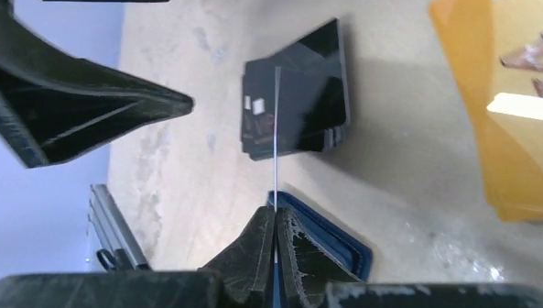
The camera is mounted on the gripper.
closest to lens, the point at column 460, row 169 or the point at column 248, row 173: point at column 460, row 169
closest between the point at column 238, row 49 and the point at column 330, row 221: point at column 330, row 221
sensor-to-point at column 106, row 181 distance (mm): 704
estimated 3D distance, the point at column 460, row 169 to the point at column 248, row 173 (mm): 158
